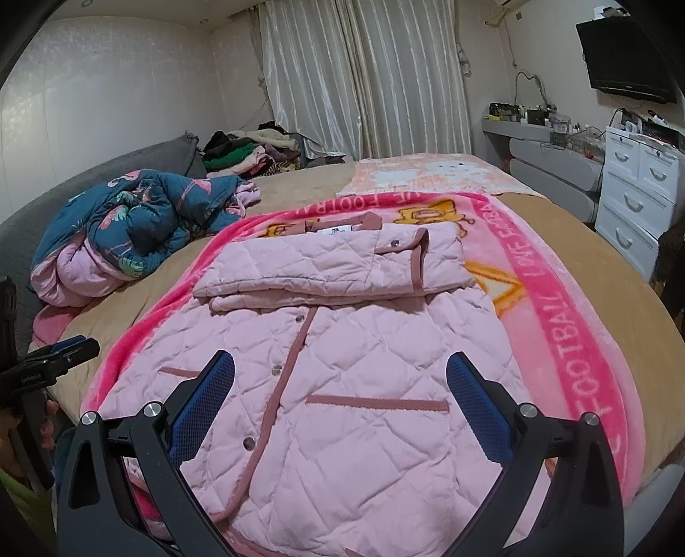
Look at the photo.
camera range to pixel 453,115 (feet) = 7
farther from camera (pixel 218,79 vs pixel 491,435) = pixel 218,79
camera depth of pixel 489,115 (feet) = 7
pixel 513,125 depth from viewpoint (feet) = 5
